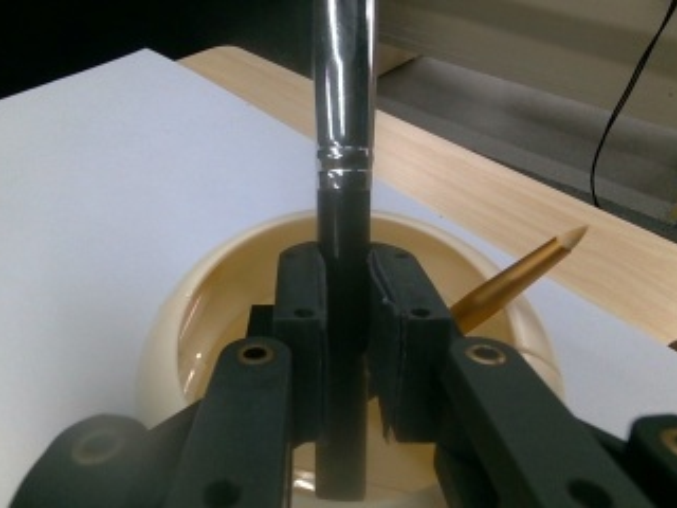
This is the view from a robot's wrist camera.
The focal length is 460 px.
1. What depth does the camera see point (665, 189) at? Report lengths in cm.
135.3 cm
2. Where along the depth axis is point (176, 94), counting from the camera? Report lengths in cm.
40.6 cm
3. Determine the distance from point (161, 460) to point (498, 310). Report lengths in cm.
7.9 cm
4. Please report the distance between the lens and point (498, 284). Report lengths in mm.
108 mm
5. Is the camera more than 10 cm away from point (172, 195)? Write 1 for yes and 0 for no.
1
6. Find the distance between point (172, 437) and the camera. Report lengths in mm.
60 mm
